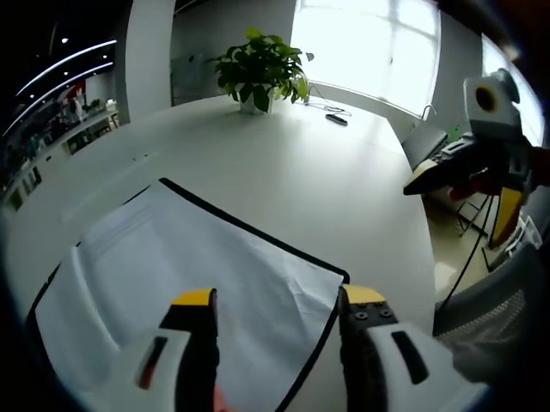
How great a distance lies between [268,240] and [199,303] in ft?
0.405

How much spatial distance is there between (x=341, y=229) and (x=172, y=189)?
25.5 cm

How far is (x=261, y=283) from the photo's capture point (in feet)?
0.482

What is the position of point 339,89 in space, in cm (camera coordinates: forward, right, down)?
(167.4, 71.2, -132.8)

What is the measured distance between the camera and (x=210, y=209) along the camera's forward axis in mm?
227

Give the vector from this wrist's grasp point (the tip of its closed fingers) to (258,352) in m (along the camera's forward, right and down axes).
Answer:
(-0.014, -0.018, 0.051)

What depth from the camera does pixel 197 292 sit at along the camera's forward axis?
0.092 meters

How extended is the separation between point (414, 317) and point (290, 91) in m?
0.769

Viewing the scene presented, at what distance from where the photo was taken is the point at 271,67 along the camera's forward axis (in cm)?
44.6

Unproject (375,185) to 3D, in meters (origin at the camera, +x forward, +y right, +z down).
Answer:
(0.317, 0.191, -0.039)

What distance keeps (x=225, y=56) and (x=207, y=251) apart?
69.3 centimetres

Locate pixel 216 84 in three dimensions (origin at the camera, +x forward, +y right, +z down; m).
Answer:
(2.203, -0.923, -1.852)

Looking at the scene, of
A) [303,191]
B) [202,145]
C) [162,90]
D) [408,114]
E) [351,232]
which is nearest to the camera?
[351,232]

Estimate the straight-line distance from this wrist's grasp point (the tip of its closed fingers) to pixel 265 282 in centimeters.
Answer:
3.6

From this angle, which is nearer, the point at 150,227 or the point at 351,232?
the point at 150,227

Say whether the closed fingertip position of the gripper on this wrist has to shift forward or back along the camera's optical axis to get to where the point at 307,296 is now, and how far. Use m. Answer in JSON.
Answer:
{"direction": "forward", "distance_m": 0.023}

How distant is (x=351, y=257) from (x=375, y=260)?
32 millimetres

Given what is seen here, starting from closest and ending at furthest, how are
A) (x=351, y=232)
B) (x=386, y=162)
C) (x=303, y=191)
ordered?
(x=351, y=232), (x=303, y=191), (x=386, y=162)

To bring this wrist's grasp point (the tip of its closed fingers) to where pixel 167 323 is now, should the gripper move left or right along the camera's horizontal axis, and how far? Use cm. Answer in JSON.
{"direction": "left", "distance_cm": 5.3}

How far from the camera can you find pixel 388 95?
1.513 metres

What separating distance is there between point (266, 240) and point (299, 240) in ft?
0.122

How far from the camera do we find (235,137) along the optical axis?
16.64 inches

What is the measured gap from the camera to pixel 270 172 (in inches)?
12.19

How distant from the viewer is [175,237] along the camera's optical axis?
17.7 cm

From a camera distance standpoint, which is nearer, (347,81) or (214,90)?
(347,81)

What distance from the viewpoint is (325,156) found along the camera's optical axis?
1.263ft

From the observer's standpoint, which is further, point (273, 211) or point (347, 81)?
point (347, 81)
